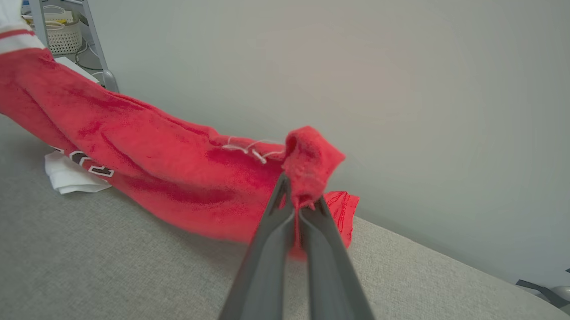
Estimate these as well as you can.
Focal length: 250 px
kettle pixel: no kettle in view
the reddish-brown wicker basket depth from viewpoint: no reddish-brown wicker basket visible
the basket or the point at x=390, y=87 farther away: the basket
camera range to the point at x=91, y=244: 22.6 cm
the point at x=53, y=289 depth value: 19.4 cm
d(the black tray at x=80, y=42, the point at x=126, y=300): no black tray in view
